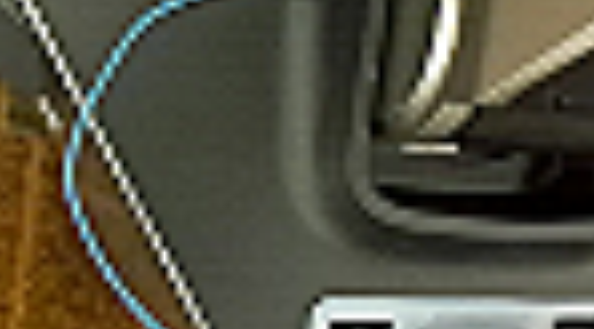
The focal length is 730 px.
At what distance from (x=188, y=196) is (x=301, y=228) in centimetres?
6.7

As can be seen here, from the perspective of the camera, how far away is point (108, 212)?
1.329 ft

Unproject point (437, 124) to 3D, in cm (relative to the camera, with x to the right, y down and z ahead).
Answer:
(7.0, -2.0, 37.4)

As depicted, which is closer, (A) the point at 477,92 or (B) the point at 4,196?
(A) the point at 477,92

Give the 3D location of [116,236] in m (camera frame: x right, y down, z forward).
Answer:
(-0.105, 0.042, 0.413)

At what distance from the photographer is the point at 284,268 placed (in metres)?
0.415

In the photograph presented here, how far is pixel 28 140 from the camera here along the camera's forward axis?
67.3 cm

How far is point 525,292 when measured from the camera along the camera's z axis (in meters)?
0.481

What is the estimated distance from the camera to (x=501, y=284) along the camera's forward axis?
0.473m

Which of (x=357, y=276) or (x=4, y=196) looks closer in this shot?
(x=357, y=276)

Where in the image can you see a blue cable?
[100, 84]

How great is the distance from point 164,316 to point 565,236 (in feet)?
0.818

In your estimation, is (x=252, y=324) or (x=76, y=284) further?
(x=76, y=284)

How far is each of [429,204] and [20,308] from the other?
44.3 centimetres

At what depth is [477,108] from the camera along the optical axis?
36.9 cm

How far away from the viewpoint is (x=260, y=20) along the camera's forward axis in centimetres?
39.4

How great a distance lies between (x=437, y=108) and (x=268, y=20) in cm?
10.2

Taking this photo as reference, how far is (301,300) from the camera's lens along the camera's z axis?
0.421 m
